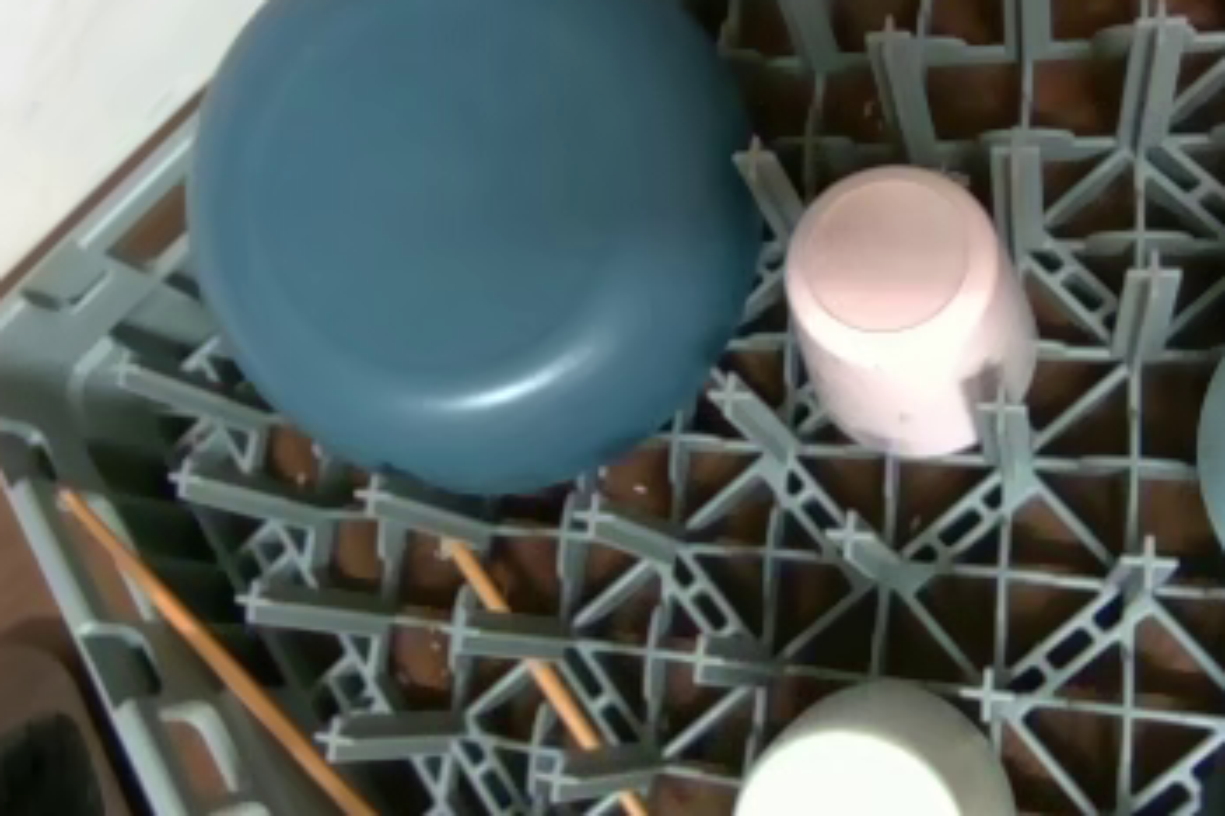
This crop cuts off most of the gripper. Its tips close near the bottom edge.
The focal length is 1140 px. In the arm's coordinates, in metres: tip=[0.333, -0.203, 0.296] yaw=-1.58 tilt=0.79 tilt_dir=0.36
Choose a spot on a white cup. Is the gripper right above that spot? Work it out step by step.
White cup: at (876, 800)
Going straight down, the gripper lands at: (914, 764)
Gap right in the image ≈ -0.010 m
Gap up in the image ≈ -0.008 m
Image right, in the arm's axes = (cos(yaw), sin(yaw)) = (cos(-1.58), sin(-1.58)) = (-0.009, -1.000)
Image up, in the arm's axes = (-sin(yaw), cos(yaw)) = (1.000, -0.009)
Move = gap right * image right + gap up * image up = -0.010 * (-0.009, -1.000) + (-0.008) * (1.000, -0.009) = (-0.008, 0.010) m
Target = tip + move = (0.333, -0.203) + (-0.008, 0.010) = (0.325, -0.193) m
Length of the move = sqrt((-0.008)^2 + 0.010^2) = 0.013 m
Lined up (within 0.02 m)? 0.013 < 0.02, so yes
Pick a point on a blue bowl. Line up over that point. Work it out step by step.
Blue bowl: at (474, 215)
Going straight down, the gripper lands at: (914, 764)
Gap right in the image ≈ -0.123 m
Gap up in the image ≈ 0.160 m
Image right, in the arm's axes = (cos(yaw), sin(yaw)) = (cos(-1.58), sin(-1.58)) = (-0.009, -1.000)
Image up, in the arm's axes = (-sin(yaw), cos(yaw)) = (1.000, -0.009)
Move = gap right * image right + gap up * image up = -0.123 * (-0.009, -1.000) + 0.160 * (1.000, -0.009) = (0.161, 0.122) m
Target = tip + move = (0.333, -0.203) + (0.161, 0.122) = (0.494, -0.081) m
Length of the move = sqrt(0.161^2 + 0.122^2) = 0.202 m
Lined up to begin with (within 0.02 m)? 0.202 >= 0.02, so no
